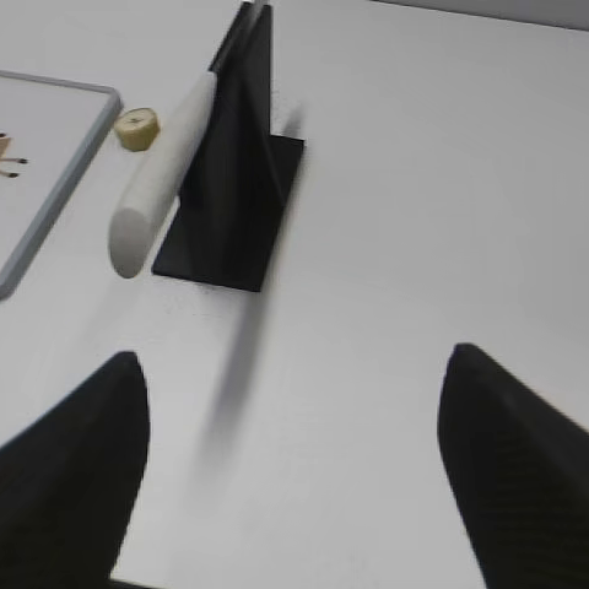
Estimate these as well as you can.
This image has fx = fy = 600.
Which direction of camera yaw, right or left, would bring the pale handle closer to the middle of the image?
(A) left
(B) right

A

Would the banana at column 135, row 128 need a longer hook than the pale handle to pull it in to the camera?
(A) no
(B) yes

B

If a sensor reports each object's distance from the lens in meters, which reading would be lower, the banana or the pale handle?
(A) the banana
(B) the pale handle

B

